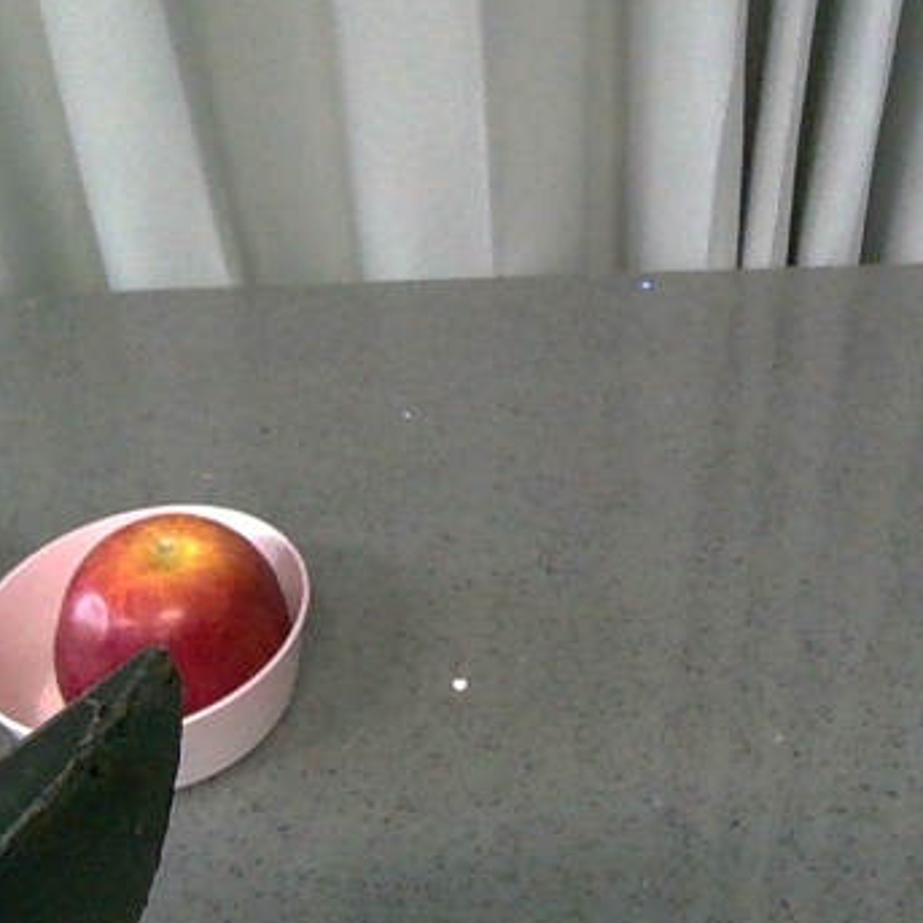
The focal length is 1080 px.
Depth-wise, along the approach, the bowl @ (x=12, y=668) lies in front of the fingers by 21 centimeters.
Compared with the jaws, the bowl is off to the left.
The gap from the gripper tips to the apple is around 29 centimeters.
